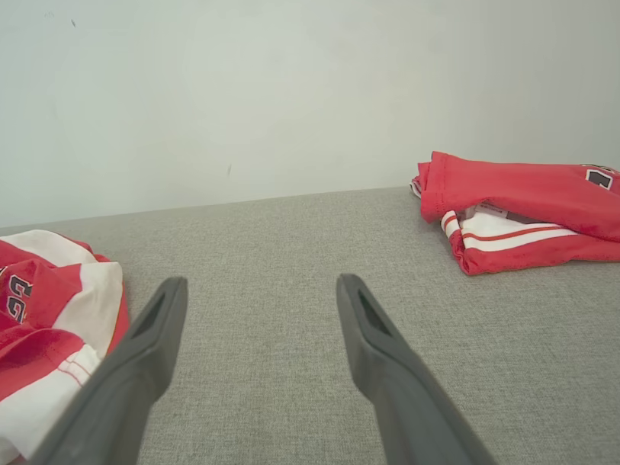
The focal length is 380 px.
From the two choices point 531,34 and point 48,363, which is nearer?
point 48,363

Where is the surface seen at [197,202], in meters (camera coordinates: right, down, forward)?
(-0.198, -0.053, 0.652)

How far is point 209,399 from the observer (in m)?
0.202

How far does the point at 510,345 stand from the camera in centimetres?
22.8

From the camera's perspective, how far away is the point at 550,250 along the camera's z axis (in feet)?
0.959

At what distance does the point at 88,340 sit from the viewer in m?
0.216

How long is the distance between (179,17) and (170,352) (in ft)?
1.914

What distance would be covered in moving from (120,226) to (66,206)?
31.4 cm

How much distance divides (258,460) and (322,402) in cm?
4.7

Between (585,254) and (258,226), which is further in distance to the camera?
(258,226)

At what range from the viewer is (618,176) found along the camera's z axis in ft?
1.252

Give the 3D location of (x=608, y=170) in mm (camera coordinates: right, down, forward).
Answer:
(286, -59, 387)

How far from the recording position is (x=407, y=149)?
62.2 centimetres

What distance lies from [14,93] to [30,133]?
0.204ft

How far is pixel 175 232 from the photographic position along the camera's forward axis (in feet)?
1.298

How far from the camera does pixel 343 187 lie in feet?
2.116

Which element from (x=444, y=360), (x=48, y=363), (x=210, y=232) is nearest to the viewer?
(x=48, y=363)

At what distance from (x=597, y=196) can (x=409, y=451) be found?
357 mm

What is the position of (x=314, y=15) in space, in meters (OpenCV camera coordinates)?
(0.005, -0.295, 0.546)

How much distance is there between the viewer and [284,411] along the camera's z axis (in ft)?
0.641

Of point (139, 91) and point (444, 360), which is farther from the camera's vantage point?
point (139, 91)

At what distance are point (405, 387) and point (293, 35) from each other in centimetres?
57.3

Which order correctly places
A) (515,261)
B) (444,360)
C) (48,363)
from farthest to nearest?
(515,261) → (444,360) → (48,363)
